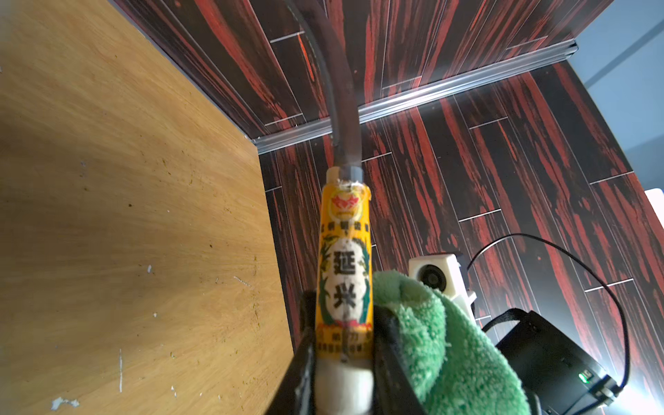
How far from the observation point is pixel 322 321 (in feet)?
0.229

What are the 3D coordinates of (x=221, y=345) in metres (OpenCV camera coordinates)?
(-0.167, 0.177, 0.325)

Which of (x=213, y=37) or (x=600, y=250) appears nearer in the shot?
(x=213, y=37)

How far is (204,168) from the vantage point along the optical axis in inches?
15.40

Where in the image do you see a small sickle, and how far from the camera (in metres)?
(342, 273), 0.071 metres

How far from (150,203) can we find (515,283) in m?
0.744

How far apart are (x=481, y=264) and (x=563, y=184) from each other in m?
0.295

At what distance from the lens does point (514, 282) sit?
0.576m

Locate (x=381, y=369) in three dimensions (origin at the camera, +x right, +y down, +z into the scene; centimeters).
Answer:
(1.1, 4.1, 6.4)

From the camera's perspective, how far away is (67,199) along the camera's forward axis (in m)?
0.192

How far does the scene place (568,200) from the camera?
0.595m

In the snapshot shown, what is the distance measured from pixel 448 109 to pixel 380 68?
0.817 feet

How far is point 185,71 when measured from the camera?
1.379 ft

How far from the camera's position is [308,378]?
62mm

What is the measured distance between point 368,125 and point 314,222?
0.313 meters

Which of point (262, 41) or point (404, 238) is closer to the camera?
point (262, 41)

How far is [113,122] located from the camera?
0.250 m

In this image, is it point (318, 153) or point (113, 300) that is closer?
point (113, 300)
